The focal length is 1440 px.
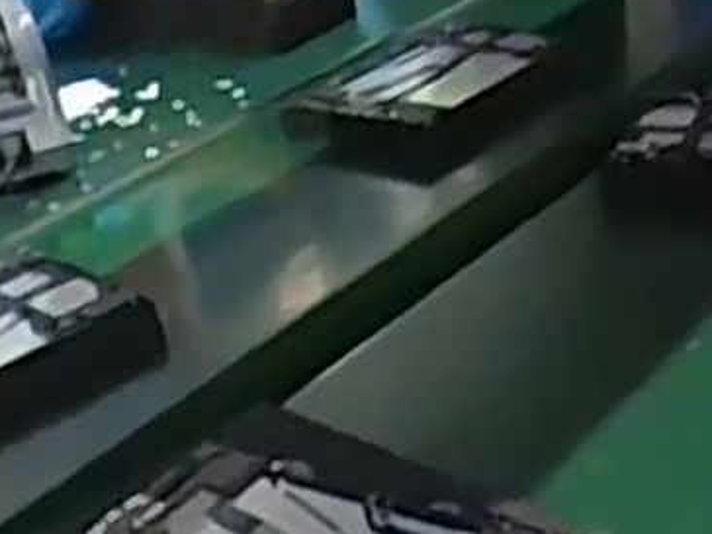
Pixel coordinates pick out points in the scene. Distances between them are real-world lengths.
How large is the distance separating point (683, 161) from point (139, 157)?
45.8 cm

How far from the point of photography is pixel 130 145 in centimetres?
125.1

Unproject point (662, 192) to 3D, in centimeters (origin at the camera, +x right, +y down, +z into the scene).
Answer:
(22.7, -5.5, 105.5)

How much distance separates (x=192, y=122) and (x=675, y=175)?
45.3 cm

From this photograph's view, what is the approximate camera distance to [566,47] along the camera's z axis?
68.10 inches

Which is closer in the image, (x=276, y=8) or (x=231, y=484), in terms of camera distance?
(x=231, y=484)

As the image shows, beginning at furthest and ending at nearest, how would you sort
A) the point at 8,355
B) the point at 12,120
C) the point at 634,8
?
the point at 634,8
the point at 12,120
the point at 8,355

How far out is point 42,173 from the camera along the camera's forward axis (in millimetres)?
1171

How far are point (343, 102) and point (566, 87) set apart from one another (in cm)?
61.9

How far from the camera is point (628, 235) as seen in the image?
1060mm

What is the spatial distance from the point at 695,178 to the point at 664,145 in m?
0.055

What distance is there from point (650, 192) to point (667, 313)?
0.384 ft

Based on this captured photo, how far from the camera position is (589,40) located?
1.745m

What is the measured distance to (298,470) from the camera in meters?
0.720

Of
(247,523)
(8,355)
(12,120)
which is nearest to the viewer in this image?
(247,523)

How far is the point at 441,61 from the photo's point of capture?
1.295 meters

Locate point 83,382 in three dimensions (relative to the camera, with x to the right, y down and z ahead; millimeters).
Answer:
(-165, 70, 887)

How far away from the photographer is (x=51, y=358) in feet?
2.948

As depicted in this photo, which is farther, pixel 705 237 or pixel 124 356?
pixel 705 237

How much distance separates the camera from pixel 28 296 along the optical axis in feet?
3.177

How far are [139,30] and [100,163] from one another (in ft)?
1.091

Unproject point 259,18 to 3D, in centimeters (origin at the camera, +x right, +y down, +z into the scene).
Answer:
(-9.6, -24.8, 145.6)

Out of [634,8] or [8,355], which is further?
[634,8]
